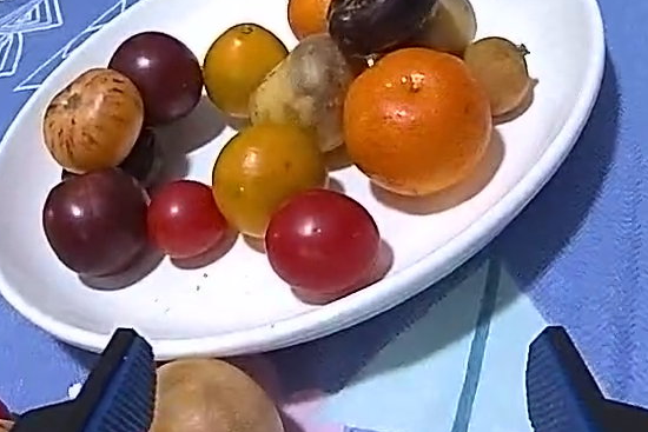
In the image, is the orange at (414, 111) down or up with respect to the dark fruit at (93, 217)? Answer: up
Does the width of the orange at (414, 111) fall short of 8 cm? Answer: yes
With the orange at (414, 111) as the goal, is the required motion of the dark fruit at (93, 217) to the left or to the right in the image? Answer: right
